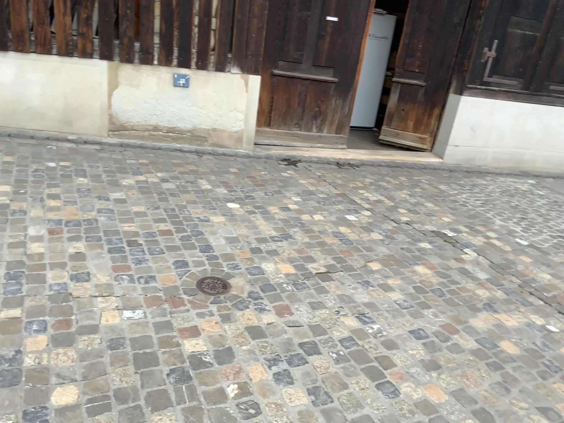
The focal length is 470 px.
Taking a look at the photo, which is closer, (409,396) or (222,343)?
(409,396)

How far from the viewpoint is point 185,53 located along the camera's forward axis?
4457 mm

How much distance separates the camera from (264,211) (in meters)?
3.61

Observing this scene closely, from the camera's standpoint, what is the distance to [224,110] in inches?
189

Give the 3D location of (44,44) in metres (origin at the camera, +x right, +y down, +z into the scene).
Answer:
(-2.02, -1.45, 4.04)

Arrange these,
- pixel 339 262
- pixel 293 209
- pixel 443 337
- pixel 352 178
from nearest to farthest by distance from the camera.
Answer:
1. pixel 443 337
2. pixel 339 262
3. pixel 293 209
4. pixel 352 178

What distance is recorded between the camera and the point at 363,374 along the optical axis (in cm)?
204

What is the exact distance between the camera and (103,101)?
4398 mm

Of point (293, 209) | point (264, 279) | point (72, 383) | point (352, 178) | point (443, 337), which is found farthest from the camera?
point (352, 178)

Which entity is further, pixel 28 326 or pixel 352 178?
pixel 352 178

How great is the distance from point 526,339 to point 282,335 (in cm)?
131

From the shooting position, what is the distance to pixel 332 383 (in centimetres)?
197

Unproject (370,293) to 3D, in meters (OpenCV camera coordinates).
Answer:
(0.53, 0.47, 2.69)

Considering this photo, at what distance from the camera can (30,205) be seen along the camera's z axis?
3039 millimetres

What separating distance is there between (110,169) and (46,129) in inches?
39.2

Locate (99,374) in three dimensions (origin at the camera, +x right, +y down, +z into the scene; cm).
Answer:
(-70, 64, 183)

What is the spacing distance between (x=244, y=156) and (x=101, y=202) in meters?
1.86

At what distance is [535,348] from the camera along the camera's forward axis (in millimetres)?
2396

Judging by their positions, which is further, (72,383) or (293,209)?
(293,209)

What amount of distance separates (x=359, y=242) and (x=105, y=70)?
2819 millimetres

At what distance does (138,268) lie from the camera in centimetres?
256

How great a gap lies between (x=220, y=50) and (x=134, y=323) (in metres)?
3.19

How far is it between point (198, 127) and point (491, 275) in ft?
10.1
